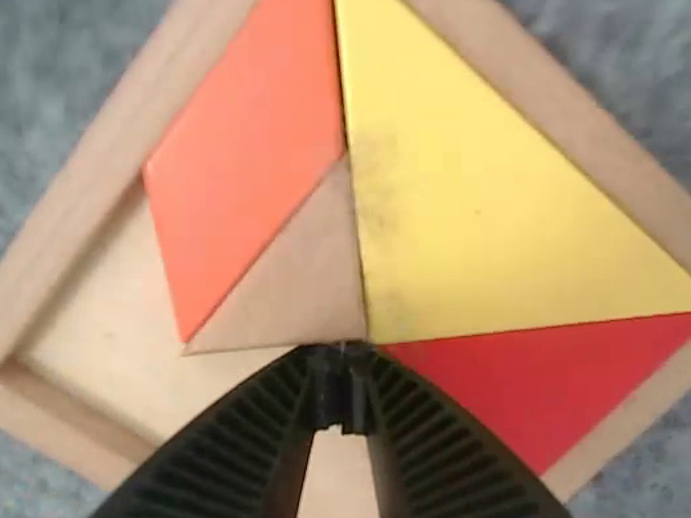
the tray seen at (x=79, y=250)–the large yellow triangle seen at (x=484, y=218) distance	77 millimetres
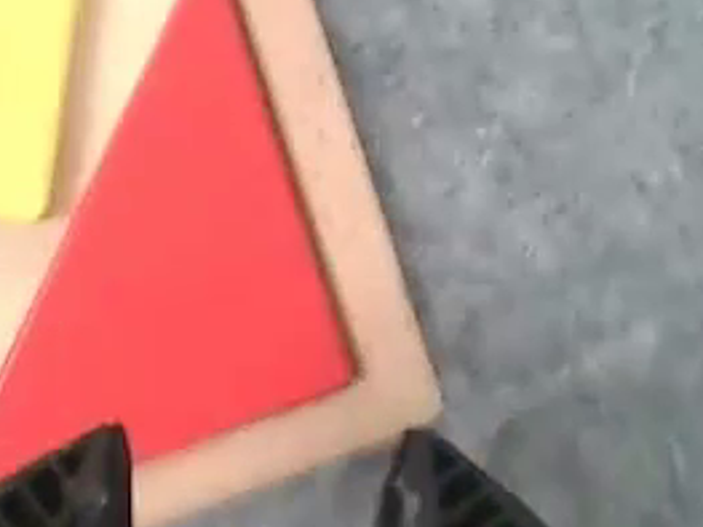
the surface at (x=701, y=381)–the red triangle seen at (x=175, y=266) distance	90 millimetres
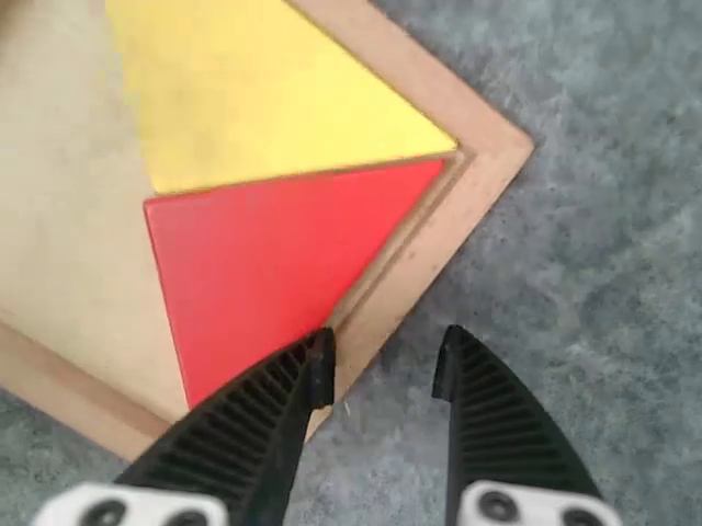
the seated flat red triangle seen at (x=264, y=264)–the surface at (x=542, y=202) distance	69 millimetres
